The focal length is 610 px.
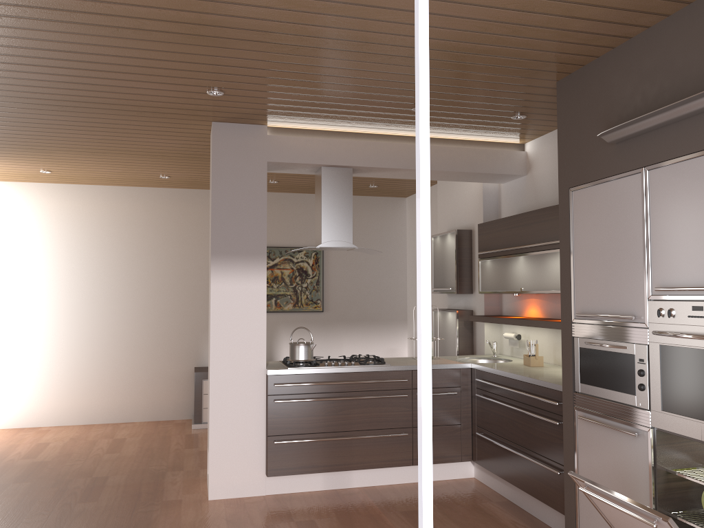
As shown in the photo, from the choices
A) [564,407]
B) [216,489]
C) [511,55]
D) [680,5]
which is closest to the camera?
[680,5]

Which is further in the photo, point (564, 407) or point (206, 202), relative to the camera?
point (206, 202)

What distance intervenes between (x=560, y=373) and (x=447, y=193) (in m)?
2.61

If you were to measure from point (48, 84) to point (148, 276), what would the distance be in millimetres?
3662

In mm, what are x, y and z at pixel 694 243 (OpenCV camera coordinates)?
(1471, -90, 2622)

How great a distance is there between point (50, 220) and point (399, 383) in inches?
179

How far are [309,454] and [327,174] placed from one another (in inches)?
82.3

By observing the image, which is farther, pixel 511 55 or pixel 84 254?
pixel 84 254

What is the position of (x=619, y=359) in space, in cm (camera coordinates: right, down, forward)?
(134, 48, 306)

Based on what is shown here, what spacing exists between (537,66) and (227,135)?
2.22 meters

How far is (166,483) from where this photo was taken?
4673mm

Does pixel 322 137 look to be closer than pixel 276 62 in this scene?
No

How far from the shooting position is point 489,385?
14.7 feet

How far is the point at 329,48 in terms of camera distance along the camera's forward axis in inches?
123

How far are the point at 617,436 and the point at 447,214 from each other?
3.50 meters

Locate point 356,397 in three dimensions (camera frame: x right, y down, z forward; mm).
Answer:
(33, 983, 4483)

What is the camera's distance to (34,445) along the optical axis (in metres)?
5.88

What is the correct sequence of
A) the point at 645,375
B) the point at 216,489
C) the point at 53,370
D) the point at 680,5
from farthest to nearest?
1. the point at 53,370
2. the point at 216,489
3. the point at 645,375
4. the point at 680,5

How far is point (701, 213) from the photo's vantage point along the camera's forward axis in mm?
2584

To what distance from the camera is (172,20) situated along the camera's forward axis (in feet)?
9.19

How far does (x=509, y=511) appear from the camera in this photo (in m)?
4.05

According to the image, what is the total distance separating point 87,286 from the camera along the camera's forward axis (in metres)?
6.89

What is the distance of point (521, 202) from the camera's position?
16.9 ft
